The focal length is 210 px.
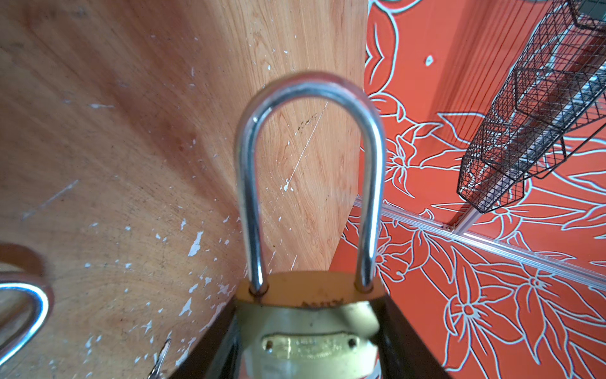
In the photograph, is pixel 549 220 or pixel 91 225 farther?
pixel 549 220

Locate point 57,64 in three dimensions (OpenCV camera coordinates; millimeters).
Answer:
(-98, -47, 87)

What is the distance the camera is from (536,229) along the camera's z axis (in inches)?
25.33

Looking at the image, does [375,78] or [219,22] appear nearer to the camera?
[219,22]

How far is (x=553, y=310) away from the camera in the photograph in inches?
25.92

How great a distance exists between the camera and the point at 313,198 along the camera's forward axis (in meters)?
0.416

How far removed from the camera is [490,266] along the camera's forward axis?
749 millimetres

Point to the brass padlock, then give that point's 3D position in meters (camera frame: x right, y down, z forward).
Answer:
[311,329], at (0.003, 0.046, 0.077)

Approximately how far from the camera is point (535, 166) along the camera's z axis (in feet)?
1.611

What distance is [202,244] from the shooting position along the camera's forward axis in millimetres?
185

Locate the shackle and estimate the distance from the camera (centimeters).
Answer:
(308, 91), 5.7 centimeters

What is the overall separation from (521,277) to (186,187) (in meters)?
1.037

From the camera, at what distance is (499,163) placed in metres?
0.520

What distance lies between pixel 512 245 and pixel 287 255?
85.2 cm

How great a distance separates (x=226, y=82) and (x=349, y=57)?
0.304 metres

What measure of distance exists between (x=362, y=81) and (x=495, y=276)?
77.2 cm

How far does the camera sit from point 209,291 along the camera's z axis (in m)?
0.211

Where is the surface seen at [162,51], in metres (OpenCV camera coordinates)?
(-0.077, -0.071, 0.118)

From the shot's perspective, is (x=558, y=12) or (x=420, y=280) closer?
(x=558, y=12)
